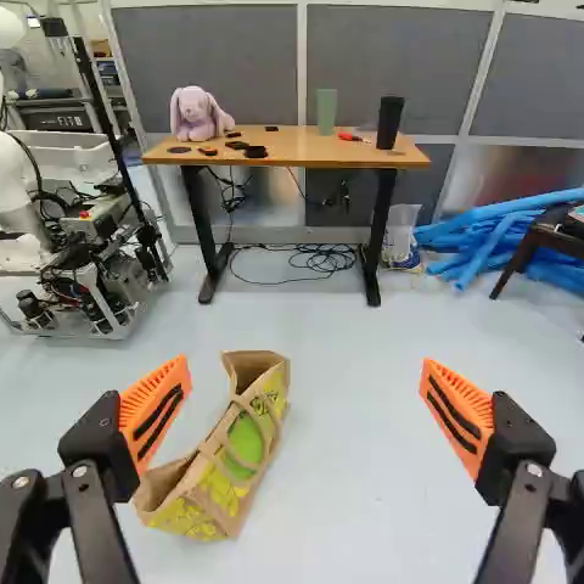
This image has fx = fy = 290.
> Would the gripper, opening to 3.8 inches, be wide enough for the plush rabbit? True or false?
False
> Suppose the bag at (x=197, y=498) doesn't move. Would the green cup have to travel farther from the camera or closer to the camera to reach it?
Closer
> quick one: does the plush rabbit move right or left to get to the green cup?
Right
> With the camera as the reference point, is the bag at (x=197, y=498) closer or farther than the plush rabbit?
Closer
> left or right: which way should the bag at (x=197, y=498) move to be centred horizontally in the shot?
Right
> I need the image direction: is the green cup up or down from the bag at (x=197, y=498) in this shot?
Up
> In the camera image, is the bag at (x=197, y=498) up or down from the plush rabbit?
Down
